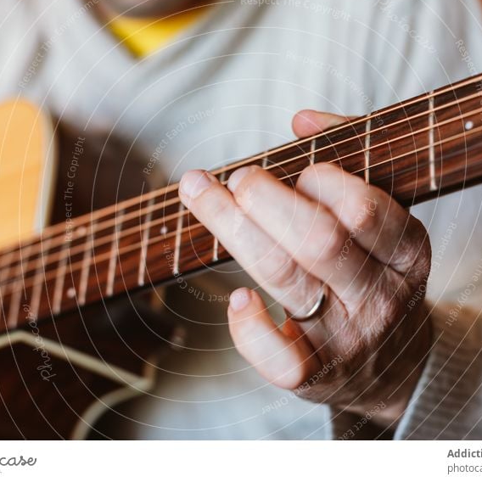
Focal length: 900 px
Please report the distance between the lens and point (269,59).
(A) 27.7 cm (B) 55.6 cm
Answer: B
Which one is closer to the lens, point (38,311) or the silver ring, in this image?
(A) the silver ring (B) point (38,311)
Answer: A
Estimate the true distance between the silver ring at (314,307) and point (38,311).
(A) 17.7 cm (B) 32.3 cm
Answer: A
